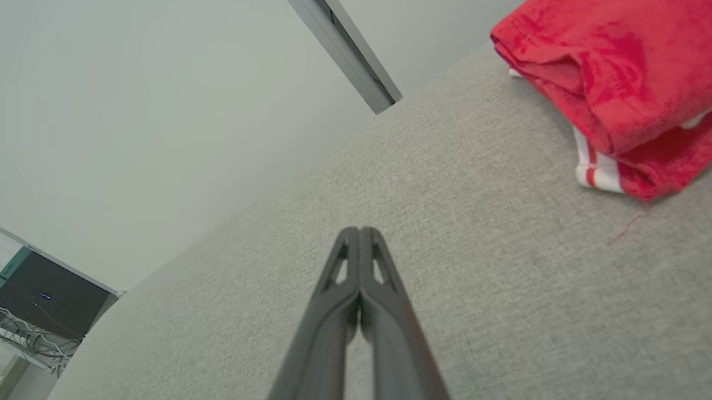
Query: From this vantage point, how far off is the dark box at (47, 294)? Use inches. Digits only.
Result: 66.1
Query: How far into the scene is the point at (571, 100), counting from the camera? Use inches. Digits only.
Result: 6.7
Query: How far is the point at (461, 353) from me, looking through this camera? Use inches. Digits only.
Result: 5.8
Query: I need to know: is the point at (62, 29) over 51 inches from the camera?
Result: No.
